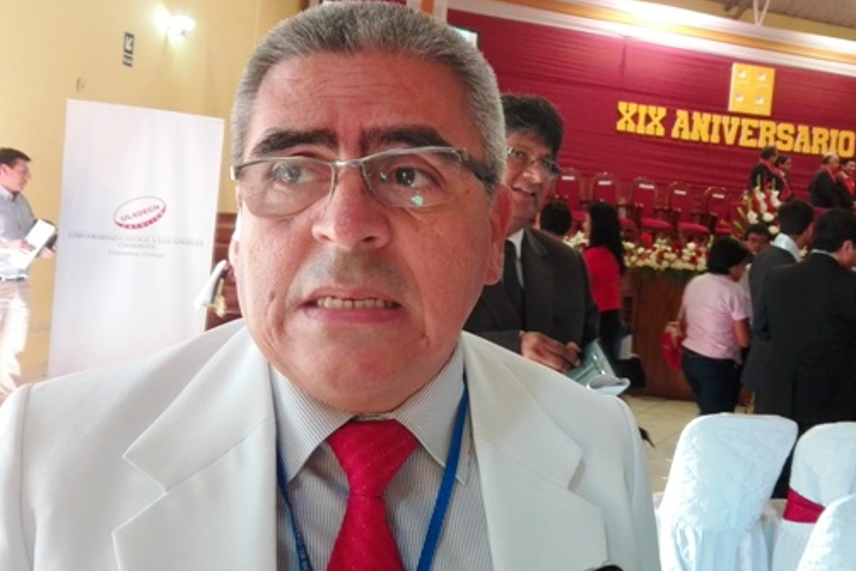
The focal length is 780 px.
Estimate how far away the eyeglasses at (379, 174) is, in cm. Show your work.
Edge pixels: (238, 190), (491, 174)
Physical size ~ 16.1 cm
Apparent size = sqrt((491 - 238)**2 + (190 - 174)**2) = 254 px
Depth = focal length * physical size / apparent size = 780 * 16.1 / 254 = 49.4 cm
